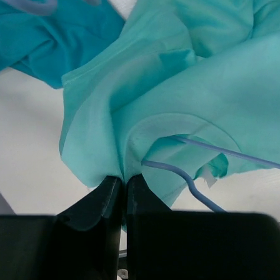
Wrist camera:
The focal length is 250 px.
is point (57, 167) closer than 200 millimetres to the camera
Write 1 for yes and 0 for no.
0
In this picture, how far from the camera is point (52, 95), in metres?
0.373 metres
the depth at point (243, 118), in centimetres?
24.3 centimetres
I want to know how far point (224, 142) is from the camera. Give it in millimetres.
237 millimetres
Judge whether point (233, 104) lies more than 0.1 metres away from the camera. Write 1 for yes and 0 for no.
1
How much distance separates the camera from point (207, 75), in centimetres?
21.9 centimetres
